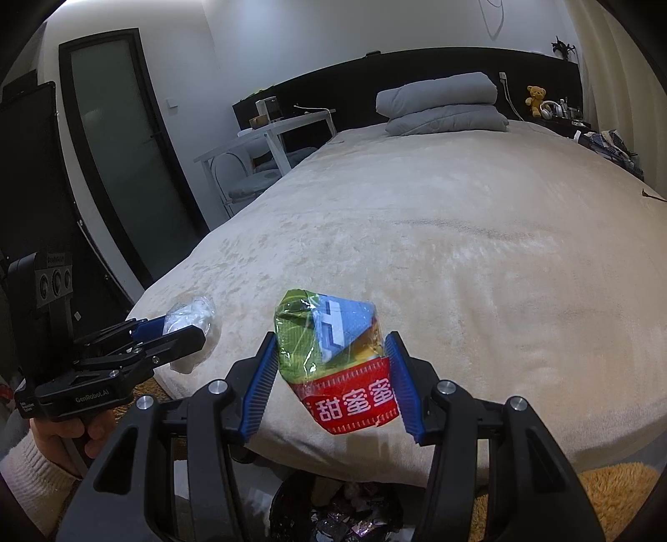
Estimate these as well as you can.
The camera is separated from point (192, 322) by 16.4 centimetres.
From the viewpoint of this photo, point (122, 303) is 107.5 centimetres away.
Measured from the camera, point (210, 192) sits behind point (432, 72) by 48.2 centimetres.
